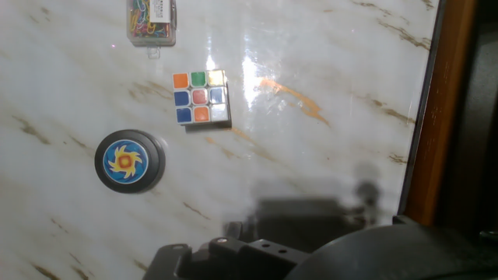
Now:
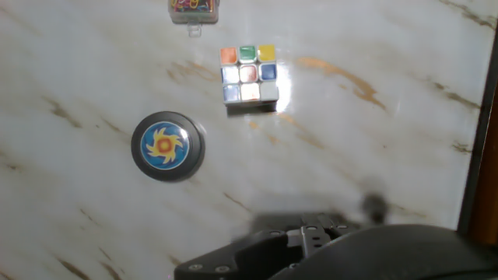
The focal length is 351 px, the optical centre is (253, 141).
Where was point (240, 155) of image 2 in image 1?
[198, 168]
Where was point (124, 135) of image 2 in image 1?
[90, 151]
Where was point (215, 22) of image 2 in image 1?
[173, 44]
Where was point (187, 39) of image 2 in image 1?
[147, 60]
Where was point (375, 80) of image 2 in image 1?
[320, 98]
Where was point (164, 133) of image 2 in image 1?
[125, 150]
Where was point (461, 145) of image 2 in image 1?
[398, 157]
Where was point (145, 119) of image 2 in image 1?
[108, 137]
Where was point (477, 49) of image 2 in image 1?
[412, 69]
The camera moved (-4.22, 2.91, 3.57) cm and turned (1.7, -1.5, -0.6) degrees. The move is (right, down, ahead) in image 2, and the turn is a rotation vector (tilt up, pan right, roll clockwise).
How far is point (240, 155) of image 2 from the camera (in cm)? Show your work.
In image 1: (198, 168)
Lens distortion: small
With the camera's turn undone = (198, 168) rotated by (-1.7, 1.5, 0.6) degrees = (207, 178)
Shift in x = 207 - 240 = -33 px
Pixels from centre = 207 - 253 = -46 px
Depth = (focal length · move right - pixels from centre · move ahead) / shift = (351 · (-4.22) - (-46) · 3.57) / (-33) = (-1481.22 - (-164.22)) / (-33) = -1317 / (-33) = 39.9 cm
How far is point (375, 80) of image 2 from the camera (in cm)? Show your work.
In image 1: (320, 98)
Lens distortion: small
With the camera's turn undone = (320, 98) rotated by (-1.7, 1.5, 0.6) degrees = (330, 109)
Shift in x = 330 - 375 = -45 px
Pixels from centre = 330 - 253 = 77 px
Depth = (focal length · move right - pixels from centre · move ahead) / shift = (351 · (-4.22) - 77 · 3.57) / (-45) = (-1481.22 - 274.89) / (-45) = -1756.11 / (-45) = 39.0 cm
